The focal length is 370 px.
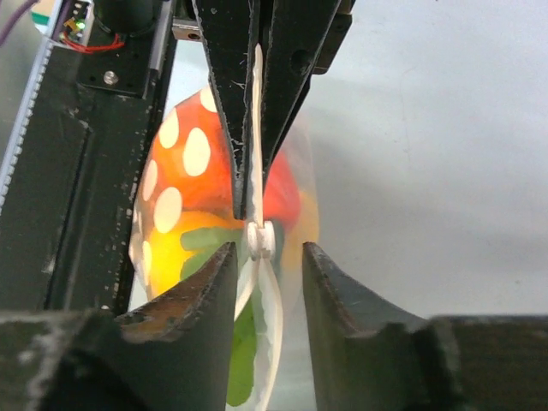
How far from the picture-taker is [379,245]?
0.431 m

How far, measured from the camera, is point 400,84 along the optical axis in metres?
0.510

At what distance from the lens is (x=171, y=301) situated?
0.085 metres

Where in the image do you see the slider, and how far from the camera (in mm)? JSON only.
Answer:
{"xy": [259, 238], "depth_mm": 149}

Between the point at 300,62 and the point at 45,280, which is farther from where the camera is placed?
the point at 45,280

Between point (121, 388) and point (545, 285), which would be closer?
point (121, 388)

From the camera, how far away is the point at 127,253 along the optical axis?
36.6cm

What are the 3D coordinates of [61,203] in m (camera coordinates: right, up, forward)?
(-0.211, 0.002, 0.360)

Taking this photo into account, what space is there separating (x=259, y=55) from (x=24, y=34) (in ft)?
1.358

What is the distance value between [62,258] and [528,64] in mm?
706

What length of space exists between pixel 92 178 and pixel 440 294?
1.340ft

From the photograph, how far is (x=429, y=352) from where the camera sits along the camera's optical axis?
0.035m

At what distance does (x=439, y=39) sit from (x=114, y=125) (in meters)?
0.479

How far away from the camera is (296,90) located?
0.137 meters

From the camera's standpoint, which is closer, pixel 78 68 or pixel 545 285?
pixel 78 68

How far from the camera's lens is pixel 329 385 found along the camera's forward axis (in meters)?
0.071

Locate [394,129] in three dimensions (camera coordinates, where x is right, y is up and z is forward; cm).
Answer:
(15.8, 10.0, 48.5)

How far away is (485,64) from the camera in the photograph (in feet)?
1.839
